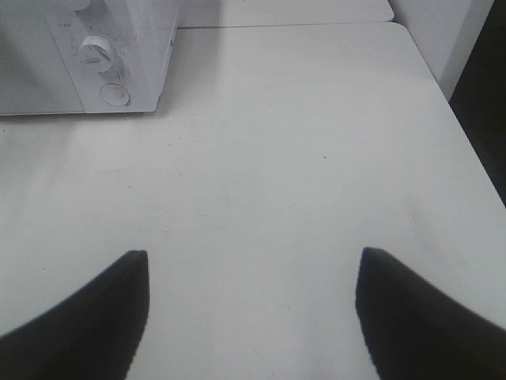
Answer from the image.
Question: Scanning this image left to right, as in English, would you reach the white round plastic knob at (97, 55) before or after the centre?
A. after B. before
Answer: B

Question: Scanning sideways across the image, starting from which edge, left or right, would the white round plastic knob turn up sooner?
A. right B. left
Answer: B

